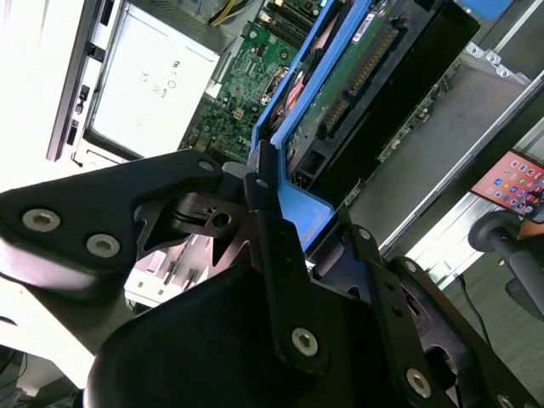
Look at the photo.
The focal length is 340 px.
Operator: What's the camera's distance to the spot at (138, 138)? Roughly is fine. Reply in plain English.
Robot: I'd say 12 in.
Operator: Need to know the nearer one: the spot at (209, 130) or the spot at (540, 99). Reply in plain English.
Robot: Looks like the spot at (540, 99).
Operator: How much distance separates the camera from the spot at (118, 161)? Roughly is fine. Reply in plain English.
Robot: 12 in.
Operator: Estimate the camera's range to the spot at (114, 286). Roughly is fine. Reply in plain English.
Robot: The depth is 3 in.
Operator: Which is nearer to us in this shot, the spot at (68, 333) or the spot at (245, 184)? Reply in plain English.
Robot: The spot at (68, 333) is the nearer one.
